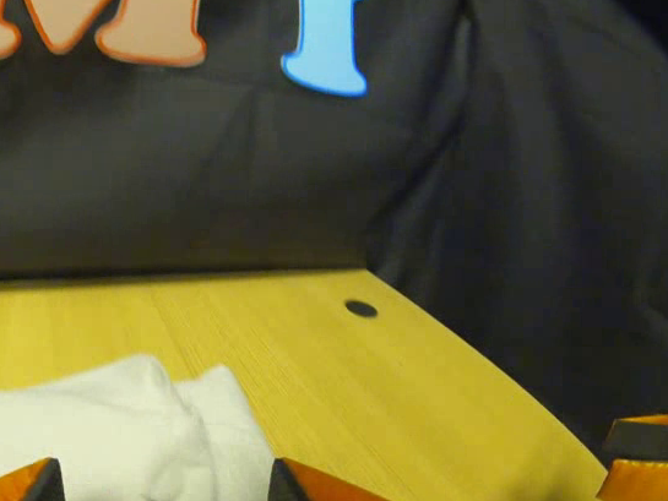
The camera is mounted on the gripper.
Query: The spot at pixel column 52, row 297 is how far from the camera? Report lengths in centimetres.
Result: 37.4 cm, roughly.
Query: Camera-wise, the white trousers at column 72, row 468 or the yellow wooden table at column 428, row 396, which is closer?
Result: The nearer one is the white trousers.
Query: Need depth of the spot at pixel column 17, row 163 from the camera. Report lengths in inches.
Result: The spot at pixel column 17, row 163 sits about 12.3 in away.
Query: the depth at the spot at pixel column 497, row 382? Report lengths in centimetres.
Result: Somewhere near 53.5 cm.
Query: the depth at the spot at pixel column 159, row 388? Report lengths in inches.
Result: Close to 10.5 in.
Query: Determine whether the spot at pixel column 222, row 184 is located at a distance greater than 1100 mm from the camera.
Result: no
